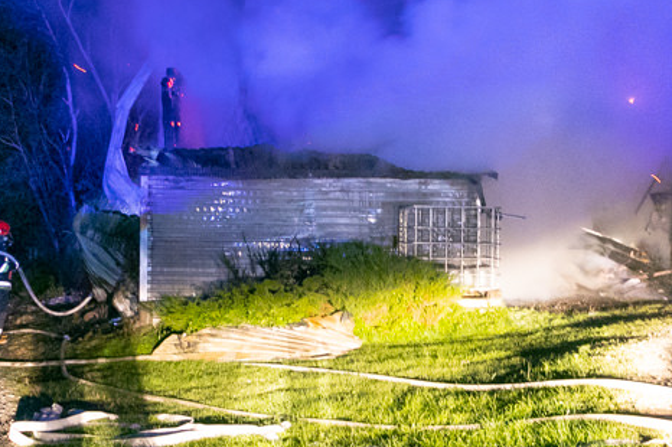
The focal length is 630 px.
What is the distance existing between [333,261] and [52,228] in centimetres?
1322

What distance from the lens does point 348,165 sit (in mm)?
10358

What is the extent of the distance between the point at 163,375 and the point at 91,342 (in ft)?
7.83

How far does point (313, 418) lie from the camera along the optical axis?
4.64 metres

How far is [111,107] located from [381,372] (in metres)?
14.9

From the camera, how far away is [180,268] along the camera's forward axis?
9.95 m

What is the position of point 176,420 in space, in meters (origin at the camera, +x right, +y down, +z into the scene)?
(-1.20, 1.46, 4.71)

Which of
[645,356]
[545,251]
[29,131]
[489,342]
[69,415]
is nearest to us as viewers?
[69,415]

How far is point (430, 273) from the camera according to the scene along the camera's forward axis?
8.51 meters

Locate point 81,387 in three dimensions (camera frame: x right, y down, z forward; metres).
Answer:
(-2.39, 1.52, 5.85)

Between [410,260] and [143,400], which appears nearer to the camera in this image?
[143,400]

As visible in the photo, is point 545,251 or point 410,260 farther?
point 545,251

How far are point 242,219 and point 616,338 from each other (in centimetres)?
562

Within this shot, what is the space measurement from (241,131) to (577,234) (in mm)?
10601

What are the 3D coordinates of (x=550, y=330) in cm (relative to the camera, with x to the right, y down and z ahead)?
(259, 129, 778)

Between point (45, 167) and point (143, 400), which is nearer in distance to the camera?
point (143, 400)

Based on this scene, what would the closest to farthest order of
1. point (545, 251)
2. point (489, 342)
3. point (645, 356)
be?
point (645, 356), point (489, 342), point (545, 251)

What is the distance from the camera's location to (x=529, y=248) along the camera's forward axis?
39.8ft

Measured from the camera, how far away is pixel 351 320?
25.7 ft

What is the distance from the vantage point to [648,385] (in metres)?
5.00

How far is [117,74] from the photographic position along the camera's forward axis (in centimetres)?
1796

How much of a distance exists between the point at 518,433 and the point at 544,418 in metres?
0.32

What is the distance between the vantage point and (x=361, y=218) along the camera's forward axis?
10.0 m
